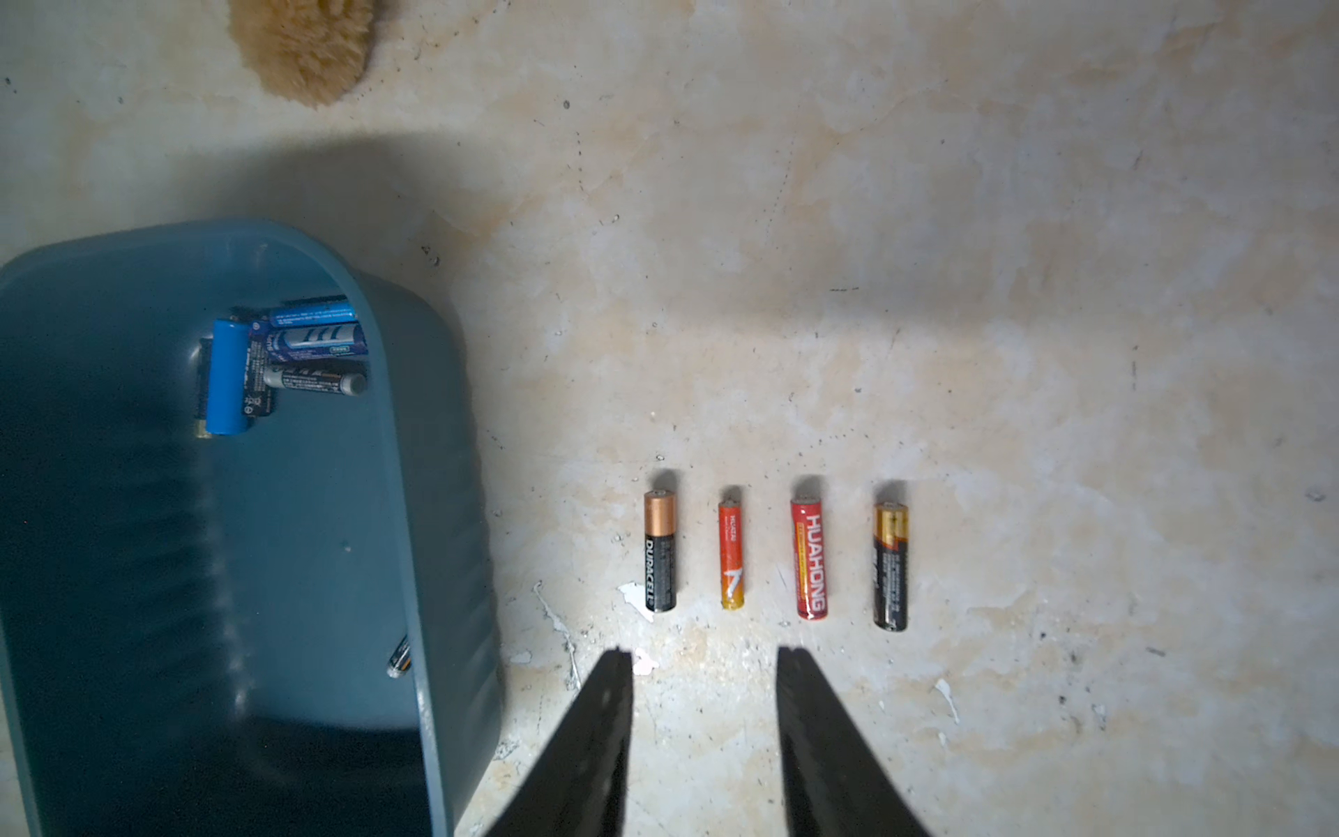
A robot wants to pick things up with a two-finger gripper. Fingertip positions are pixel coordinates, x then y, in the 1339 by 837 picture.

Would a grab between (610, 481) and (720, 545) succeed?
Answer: No

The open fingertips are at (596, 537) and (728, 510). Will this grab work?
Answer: No

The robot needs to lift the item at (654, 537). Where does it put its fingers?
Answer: [[624, 545], [699, 547]]

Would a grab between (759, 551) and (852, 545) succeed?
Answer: Yes

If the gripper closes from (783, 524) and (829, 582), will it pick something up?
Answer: No

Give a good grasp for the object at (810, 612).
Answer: [[766, 555], [845, 550]]

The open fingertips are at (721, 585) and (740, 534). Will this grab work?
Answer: No

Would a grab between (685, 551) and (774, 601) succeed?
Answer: No

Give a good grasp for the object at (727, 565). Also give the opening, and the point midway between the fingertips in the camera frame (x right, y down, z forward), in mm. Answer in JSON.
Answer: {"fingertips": [[697, 551], [764, 551]], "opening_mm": 30, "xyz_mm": [23, 58, 210]}

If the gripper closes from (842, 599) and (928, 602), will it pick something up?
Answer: Yes

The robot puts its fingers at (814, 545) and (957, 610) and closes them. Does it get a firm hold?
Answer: No

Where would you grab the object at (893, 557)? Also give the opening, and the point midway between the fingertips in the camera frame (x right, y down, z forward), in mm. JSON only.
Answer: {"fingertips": [[845, 561], [926, 563]], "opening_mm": 35, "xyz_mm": [89, 61, 204]}

